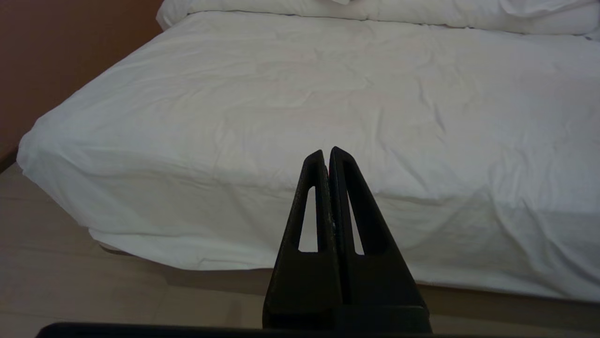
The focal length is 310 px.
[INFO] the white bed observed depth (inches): 22.9
